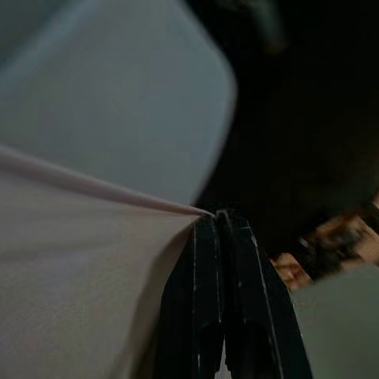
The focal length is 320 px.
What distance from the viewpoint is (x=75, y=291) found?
0.09 metres

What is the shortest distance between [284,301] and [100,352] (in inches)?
1.98

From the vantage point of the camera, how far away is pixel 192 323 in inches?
2.61

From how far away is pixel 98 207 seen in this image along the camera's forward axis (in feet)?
0.33

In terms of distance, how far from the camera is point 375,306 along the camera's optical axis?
854mm

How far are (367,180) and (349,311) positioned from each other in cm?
35.3

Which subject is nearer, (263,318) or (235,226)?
(263,318)

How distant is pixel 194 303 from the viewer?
70 mm

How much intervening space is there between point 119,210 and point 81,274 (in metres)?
0.02

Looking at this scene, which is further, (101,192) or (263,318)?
(101,192)

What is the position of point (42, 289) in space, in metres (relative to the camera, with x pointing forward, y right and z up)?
(0.083, -0.038, -0.026)

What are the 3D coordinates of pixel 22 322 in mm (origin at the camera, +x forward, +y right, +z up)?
(77, -40, -32)

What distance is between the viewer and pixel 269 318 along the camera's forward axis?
0.07 m

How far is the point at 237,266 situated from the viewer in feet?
0.25

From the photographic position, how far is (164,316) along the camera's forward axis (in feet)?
0.23

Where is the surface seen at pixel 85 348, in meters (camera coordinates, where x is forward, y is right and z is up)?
(0.077, -0.025, -0.038)

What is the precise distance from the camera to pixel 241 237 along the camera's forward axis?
86 millimetres

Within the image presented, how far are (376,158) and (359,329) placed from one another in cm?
44.8
